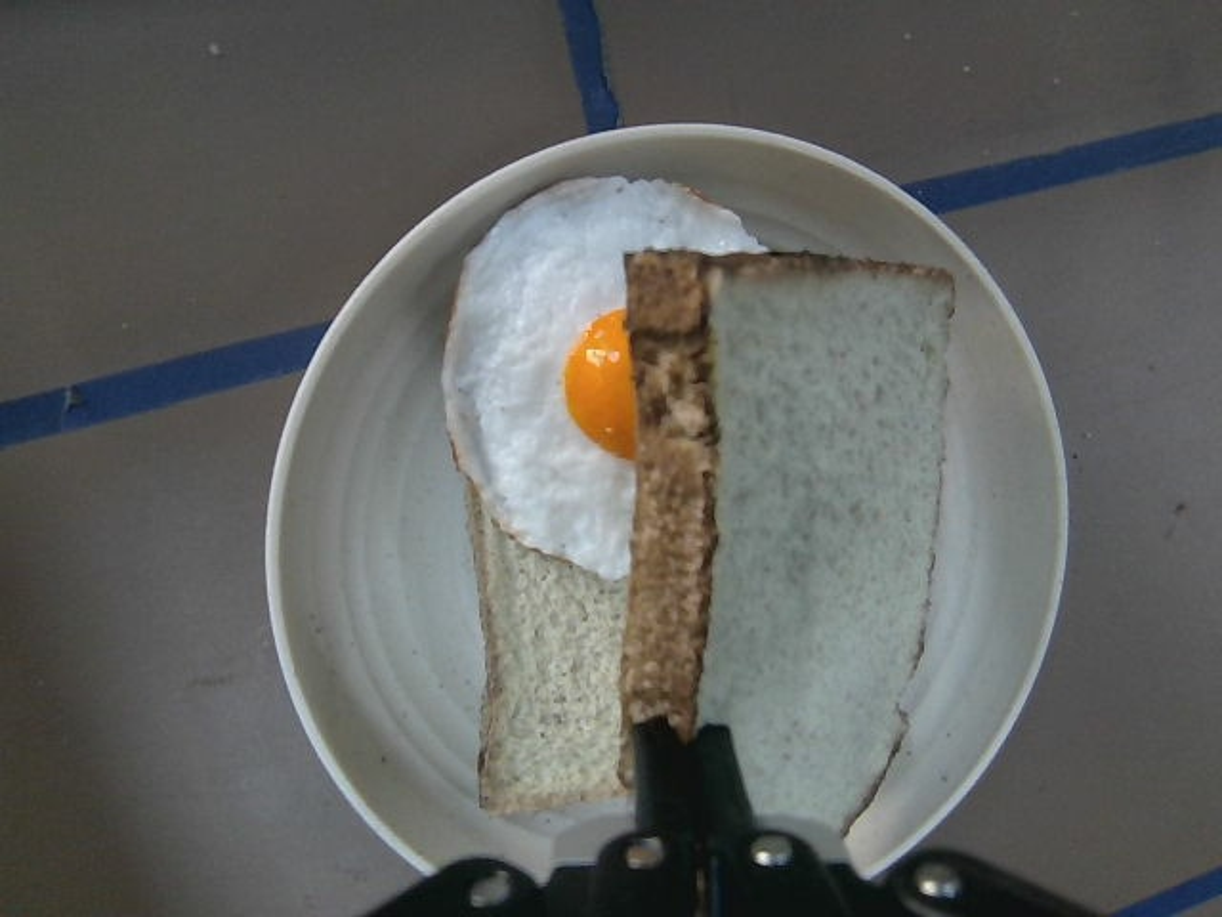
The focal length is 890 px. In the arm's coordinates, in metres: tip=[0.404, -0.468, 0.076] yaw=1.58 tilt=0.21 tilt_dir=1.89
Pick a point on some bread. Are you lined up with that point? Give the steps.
Bread: at (791, 371)
Going straight down, the gripper lands at: (617, 685)
Error right in the picture ≈ 0.018 m
Error up in the picture ≈ 0.072 m
Picture right, in the arm's axes = (cos(yaw), sin(yaw)) = (cos(1.58), sin(1.58)) = (-0.009, 1.000)
Picture up, in the arm's axes = (-sin(yaw), cos(yaw)) = (-1.000, -0.009)
Move = error right × picture right + error up × picture up = 0.018 × (-0.009, 1.000) + 0.072 × (-1.000, -0.009) = (-0.072, 0.017) m
Goal = tip + move = (0.404, -0.468) + (-0.072, 0.017) = (0.332, -0.451) m
Length of the move = √((-0.072)² + 0.017²) = 0.074 m
Lined up (within 0.02 m)? 0.074 ≥ 0.02, so no
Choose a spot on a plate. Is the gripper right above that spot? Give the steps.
Plate: at (371, 581)
Going straight down, the gripper lands at: (617, 685)
Error right in the picture ≈ -0.058 m
Error up in the picture ≈ 0.029 m
Picture right, in the arm's axes = (cos(yaw), sin(yaw)) = (cos(1.58), sin(1.58)) = (-0.009, 1.000)
Picture up, in the arm's axes = (-sin(yaw), cos(yaw)) = (-1.000, -0.009)
Move = error right × picture right + error up × picture up = -0.058 × (-0.009, 1.000) + 0.029 × (-1.000, -0.009) = (-0.028, -0.058) m
Goal = tip + move = (0.404, -0.468) + (-0.028, -0.058) = (0.376, -0.526) m
Length of the move = √((-0.028)² + (-0.058)²) = 0.064 m
Lined up (within 0.02 m)? 0.064 ≥ 0.02, so no
